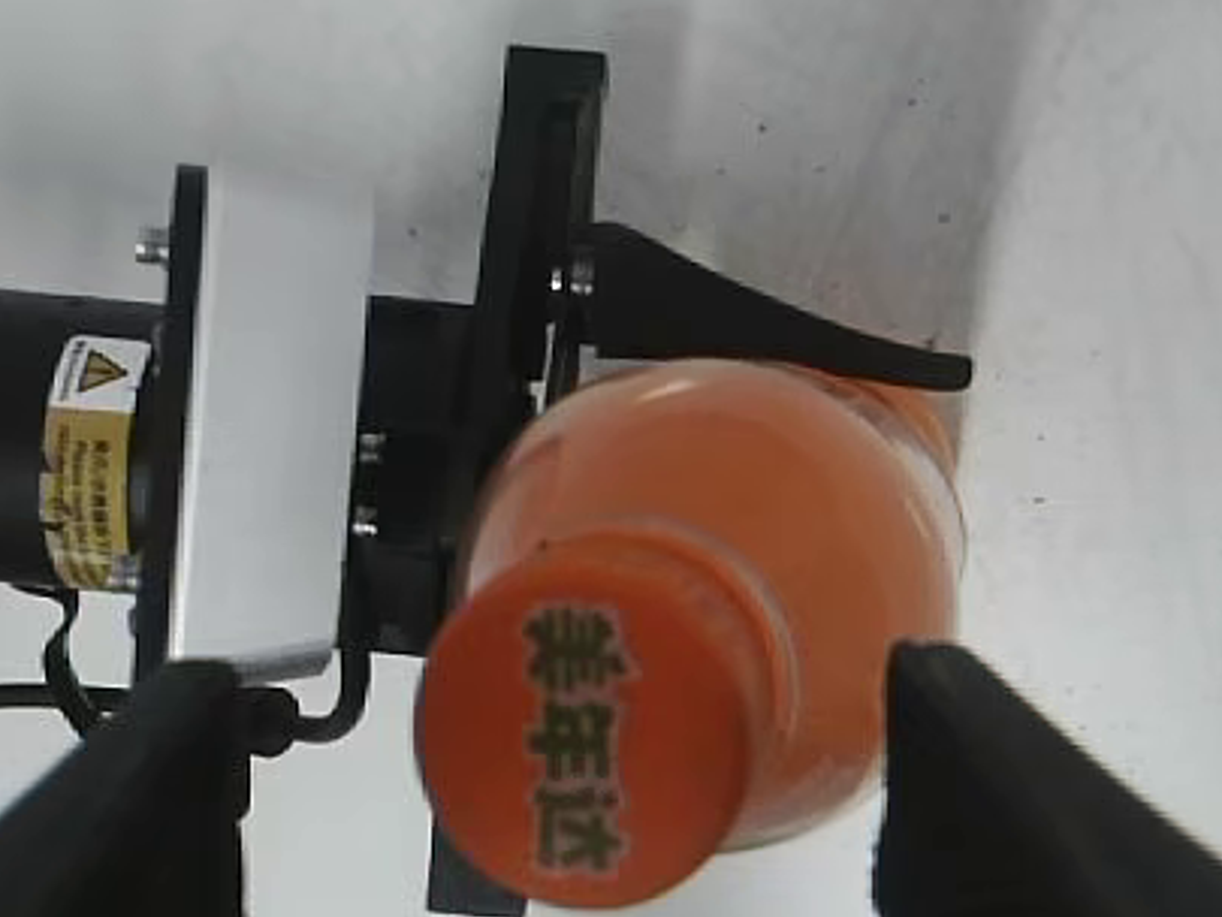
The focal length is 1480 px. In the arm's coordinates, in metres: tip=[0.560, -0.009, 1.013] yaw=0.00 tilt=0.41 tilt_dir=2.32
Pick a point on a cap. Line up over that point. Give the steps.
Cap: pixel (577, 722)
Going straight down, the gripper lands at: (563, 768)
Gap right in the picture: about 0.001 m
Gap up in the picture: about 0.004 m
Picture right, in the arm's axes = (cos(yaw), sin(yaw)) = (cos(0.00), sin(0.00)) = (1.000, 0.000)
Picture up, in the arm's axes = (-sin(yaw), cos(yaw)) = (0.000, 1.000)
Move = gap right * picture right + gap up * picture up = 0.001 * (1.000, 0.000) + 0.004 * (0.000, 1.000) = (0.001, 0.004) m
New position = tip + move = (0.560, -0.009) + (0.001, 0.004) = (0.561, -0.005) m
Length of the move = sqrt(0.001^2 + 0.004^2) = 0.004 m
Lined up before the move (within 0.02 m)? 0.004 < 0.02, so yes
